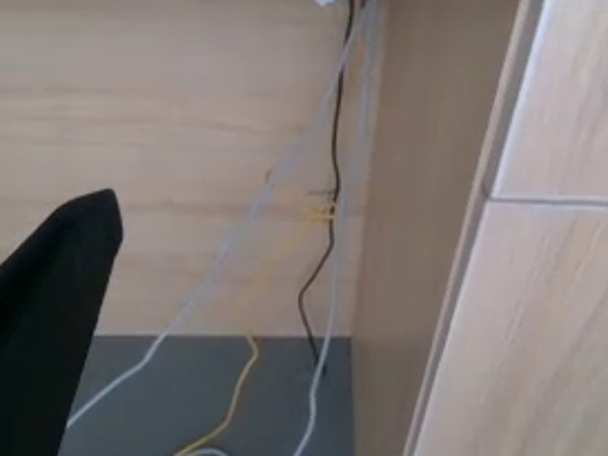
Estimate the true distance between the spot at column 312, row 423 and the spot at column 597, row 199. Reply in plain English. The direct distance between the spot at column 312, row 423 and the spot at column 597, row 199 works out to 0.853 meters.
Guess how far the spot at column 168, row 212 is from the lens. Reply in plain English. From the look of it, the spot at column 168, row 212 is 1.085 meters from the camera.
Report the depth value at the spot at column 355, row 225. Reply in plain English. The distance from the camera to the spot at column 355, row 225 comes out to 1.059 meters.
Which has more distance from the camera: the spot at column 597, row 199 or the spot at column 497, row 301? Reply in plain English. Of the two, the spot at column 497, row 301 and the spot at column 597, row 199, the farther is the spot at column 497, row 301.
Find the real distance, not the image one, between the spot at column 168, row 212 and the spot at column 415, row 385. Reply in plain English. A straight line from the spot at column 168, row 212 to the spot at column 415, row 385 would be 0.599 meters long.
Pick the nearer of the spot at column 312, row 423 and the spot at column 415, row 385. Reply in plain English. Comparing the spot at column 312, row 423 with the spot at column 415, row 385, the nearer to the camera is the spot at column 415, row 385.
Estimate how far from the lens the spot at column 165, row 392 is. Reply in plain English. Relative to the camera, the spot at column 165, row 392 sits at a depth of 1.217 meters.
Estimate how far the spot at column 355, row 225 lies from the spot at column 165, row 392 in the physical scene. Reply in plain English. The Euclidean distance from the spot at column 165, row 392 to the spot at column 355, row 225 measures 0.436 meters.
